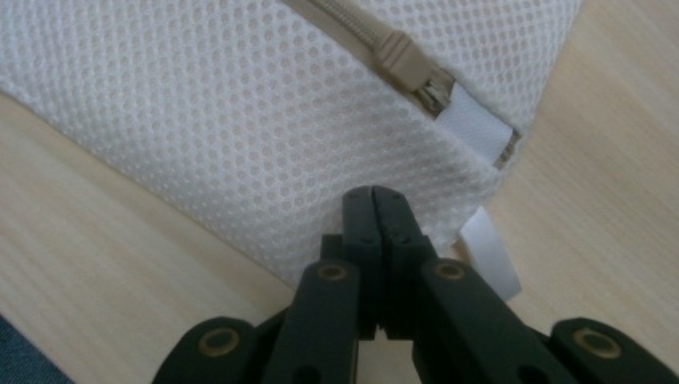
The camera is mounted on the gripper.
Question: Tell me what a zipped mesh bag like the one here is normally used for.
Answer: It is normally used to protect delicate clothes in the washing machine.

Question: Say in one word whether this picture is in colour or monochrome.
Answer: Colour

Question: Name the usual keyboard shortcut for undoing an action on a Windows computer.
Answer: Ctrl+Z

Question: Camera-to-point at (58, 183) range?
Answer: About 11.9 cm

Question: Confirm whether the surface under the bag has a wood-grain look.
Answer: Yes, it looks like pale wood.

Question: From this vantage point, how far off is the beige zipper slider at pixel (409, 68)?
Answer: About 11.9 cm

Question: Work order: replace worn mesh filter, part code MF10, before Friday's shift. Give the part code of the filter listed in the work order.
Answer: The part code of the filter is MF10.

